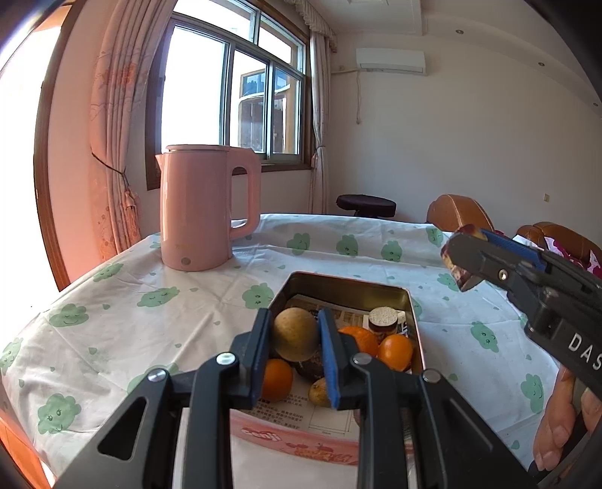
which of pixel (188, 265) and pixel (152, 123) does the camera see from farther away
pixel (152, 123)
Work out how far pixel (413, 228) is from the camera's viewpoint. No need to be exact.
around 46 centimeters
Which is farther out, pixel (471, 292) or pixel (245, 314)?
pixel (471, 292)
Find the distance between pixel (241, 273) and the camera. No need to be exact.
around 38 centimeters
